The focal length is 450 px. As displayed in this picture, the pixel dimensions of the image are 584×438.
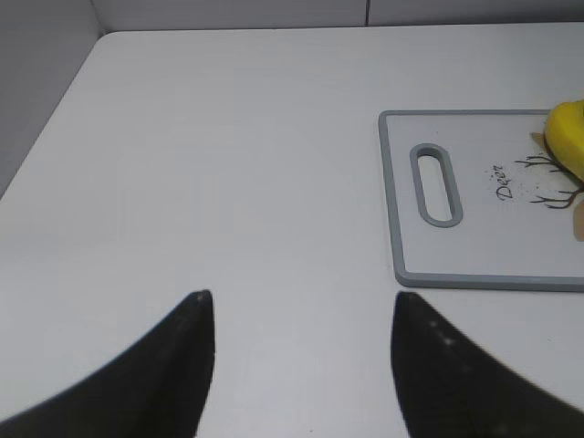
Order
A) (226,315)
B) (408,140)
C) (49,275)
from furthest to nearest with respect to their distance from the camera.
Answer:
(408,140), (49,275), (226,315)

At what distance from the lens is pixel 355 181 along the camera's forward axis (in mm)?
465

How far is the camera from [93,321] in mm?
376

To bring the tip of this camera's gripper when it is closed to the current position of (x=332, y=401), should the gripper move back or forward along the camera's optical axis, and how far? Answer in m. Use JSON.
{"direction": "forward", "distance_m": 0.206}

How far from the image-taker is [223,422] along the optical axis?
32.1 centimetres

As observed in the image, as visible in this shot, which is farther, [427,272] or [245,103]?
[245,103]

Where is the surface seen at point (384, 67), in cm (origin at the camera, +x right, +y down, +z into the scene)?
(11.8, -18.2, 59.3)

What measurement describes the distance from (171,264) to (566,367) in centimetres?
32.9

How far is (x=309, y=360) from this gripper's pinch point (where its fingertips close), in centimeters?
24.3

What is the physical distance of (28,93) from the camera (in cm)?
51.7

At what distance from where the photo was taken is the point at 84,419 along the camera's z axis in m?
0.07

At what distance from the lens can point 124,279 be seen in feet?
1.32

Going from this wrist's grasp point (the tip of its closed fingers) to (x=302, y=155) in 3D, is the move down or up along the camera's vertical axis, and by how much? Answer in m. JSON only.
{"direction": "up", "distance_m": 0.087}

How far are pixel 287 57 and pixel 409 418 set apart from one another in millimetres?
573

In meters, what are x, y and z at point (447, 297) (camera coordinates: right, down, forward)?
(0.128, 0.077, 0.376)

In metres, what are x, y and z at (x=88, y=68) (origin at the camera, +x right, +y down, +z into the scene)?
(-0.284, -0.188, 0.624)

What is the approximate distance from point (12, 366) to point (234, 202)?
0.23 metres

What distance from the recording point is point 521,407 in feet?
0.22

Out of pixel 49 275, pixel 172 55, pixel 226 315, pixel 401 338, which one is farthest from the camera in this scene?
pixel 172 55

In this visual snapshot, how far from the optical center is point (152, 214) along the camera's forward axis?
44.8 cm

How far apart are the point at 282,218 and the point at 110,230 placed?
16.7 centimetres

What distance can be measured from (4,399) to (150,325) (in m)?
0.11

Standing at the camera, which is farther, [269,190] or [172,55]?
[172,55]

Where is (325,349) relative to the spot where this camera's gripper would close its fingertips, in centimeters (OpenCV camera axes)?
(2.2, 8.1, 23.1)

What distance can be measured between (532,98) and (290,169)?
1.000 feet

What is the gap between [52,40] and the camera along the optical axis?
0.56 m

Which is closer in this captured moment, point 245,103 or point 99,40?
point 245,103
